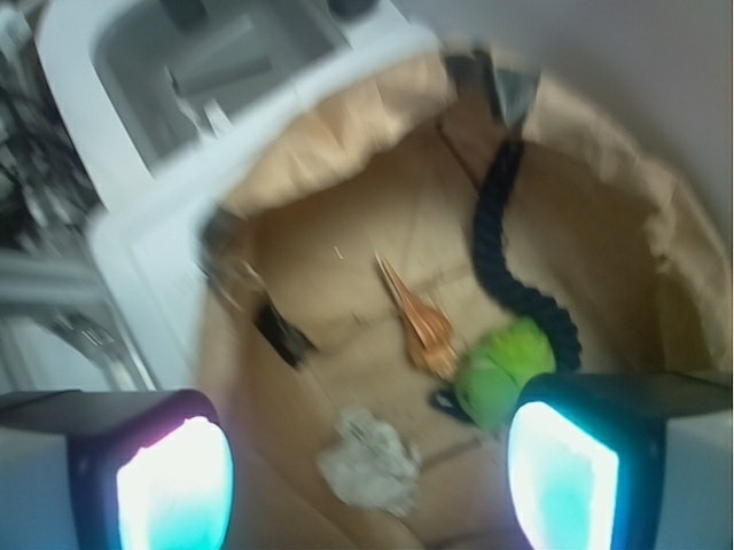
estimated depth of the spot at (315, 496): 25.1 centimetres
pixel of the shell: (418, 315)
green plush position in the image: (504, 361)
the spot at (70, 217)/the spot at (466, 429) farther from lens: The spot at (70, 217)
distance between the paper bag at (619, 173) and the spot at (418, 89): 9.5 centimetres
